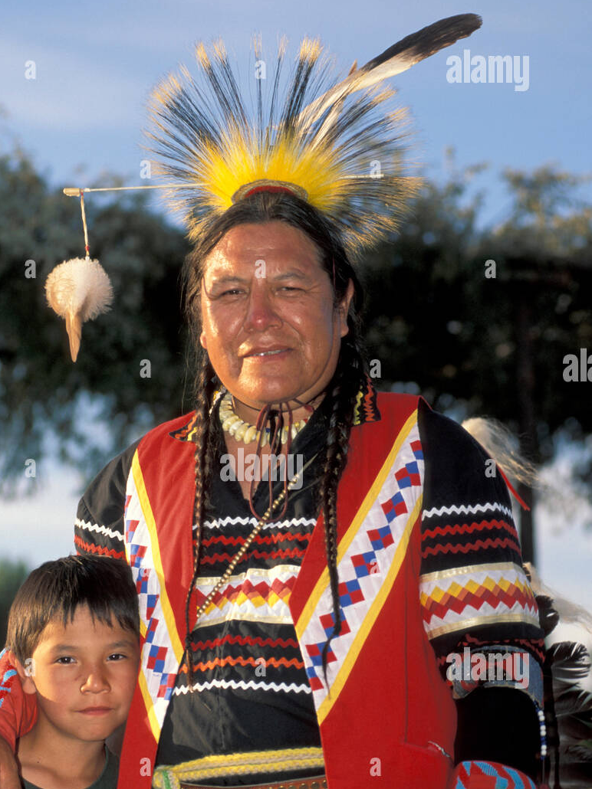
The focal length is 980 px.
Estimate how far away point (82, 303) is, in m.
2.283
